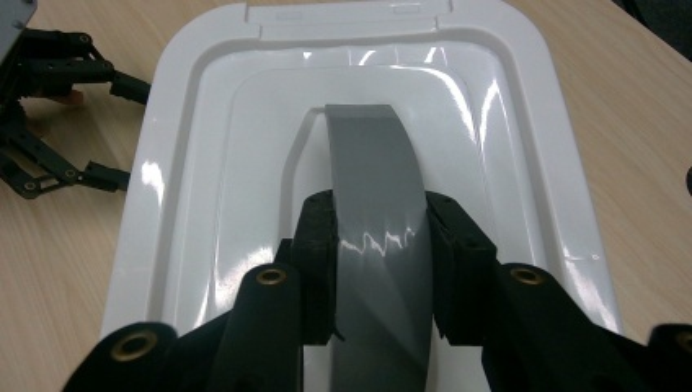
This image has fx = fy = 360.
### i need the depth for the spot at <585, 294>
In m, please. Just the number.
0.110

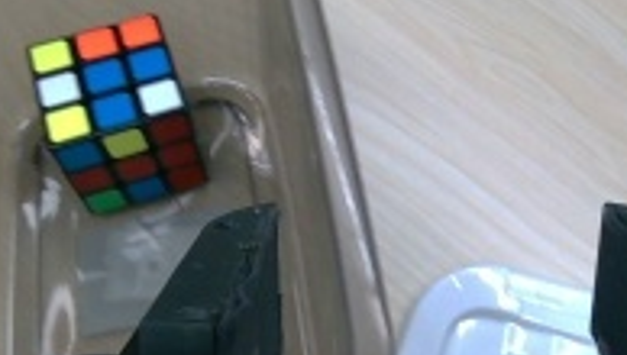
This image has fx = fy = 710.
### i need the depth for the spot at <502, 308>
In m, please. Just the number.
0.296

